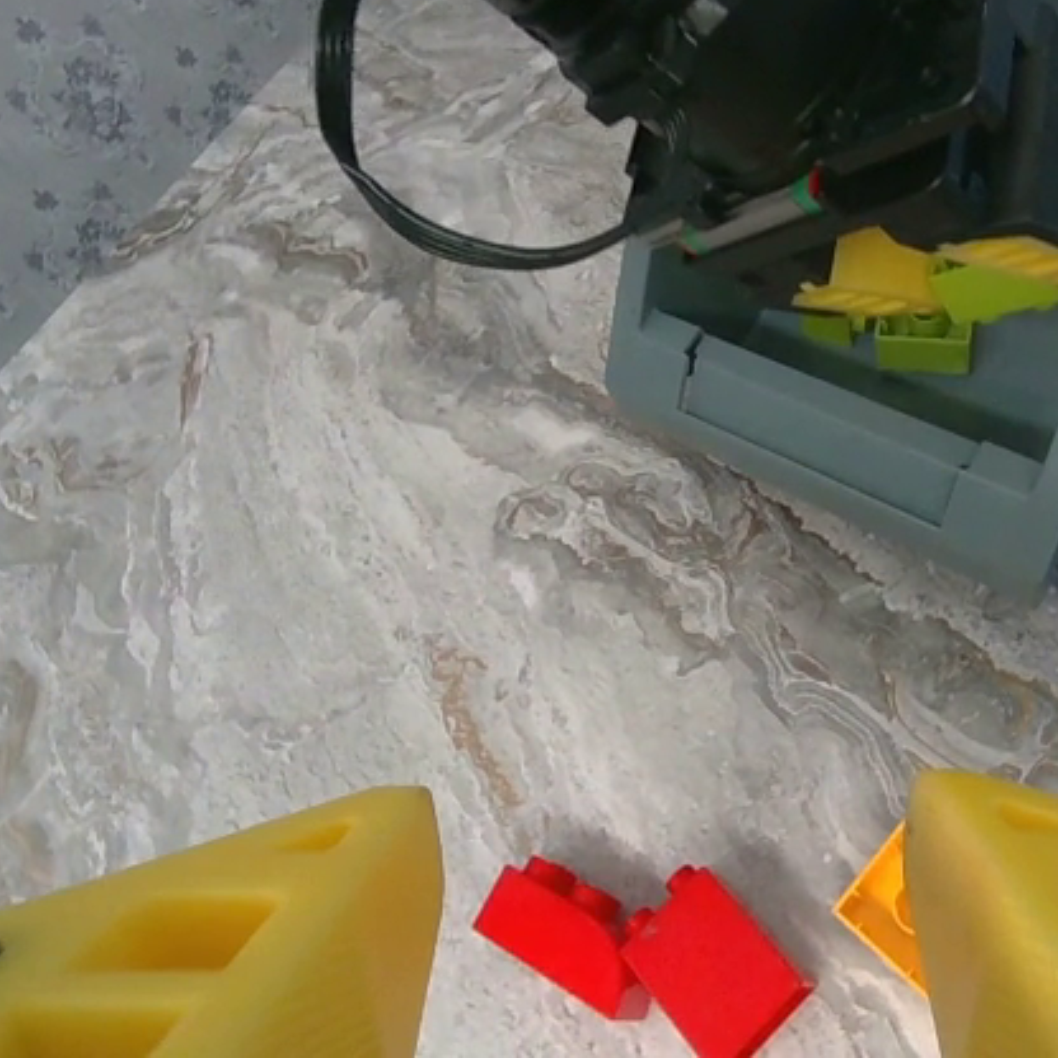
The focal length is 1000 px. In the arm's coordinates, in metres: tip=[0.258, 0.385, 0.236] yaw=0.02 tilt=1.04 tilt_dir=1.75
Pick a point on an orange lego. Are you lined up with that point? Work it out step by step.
Orange lego: pixel (881, 904)
Spot straight below the gripper: (884, 994)
Gap right in the picture ≈ 0.003 m
Gap up in the picture ≈ 0.020 m
Picture right, in the arm's axes = (cos(yaw), sin(yaw)) = (cos(0.02), sin(0.02)) = (1.000, 0.020)
Picture up, in the arm's axes = (-sin(yaw), cos(yaw)) = (-0.020, 1.000)
Move = gap right × picture right + gap up × picture up = 0.003 × (1.000, 0.020) + 0.020 × (-0.020, 1.000) = (0.003, 0.020) m
Target = tip + move = (0.258, 0.385) + (0.003, 0.020) = (0.261, 0.405) m
Length of the move = √(0.003² + 0.020²) = 0.02022 m
Lined up (within 0.02 m)? 0.02022 ≥ 0.02, so no
